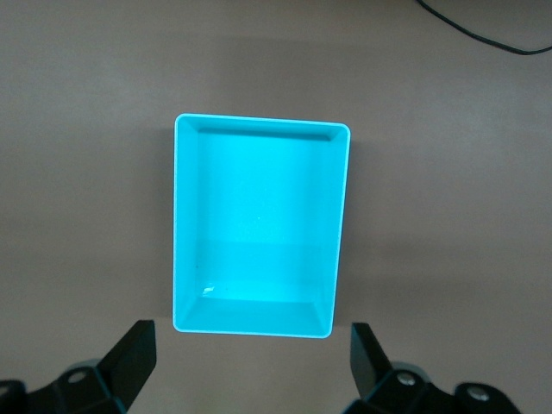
Operator: What's the 3D distance the point at 15,169 to the point at 532,68 (cm)? Leave out the unit.
Robot: 85.4
Operator: Of the two, the point at 328,129 and the point at 15,169, which is closest to the camera?
Robot: point at 328,129
Operator: How distant is the point at 298,247 from the point at 480,86 (cm)? Leave out the unit.
Robot: 39.3
Operator: i need the depth for the point at 532,68
Measure in cm. Leave out the unit.
Robot: 52.9
Operator: Estimate the distance from the camera to the point at 298,247. Measure in cm. Leave out the unit.
Robot: 56.4
Operator: Check whether the distance from the camera to the point at 480,86 exceeds 80 centimetres.
Robot: No.
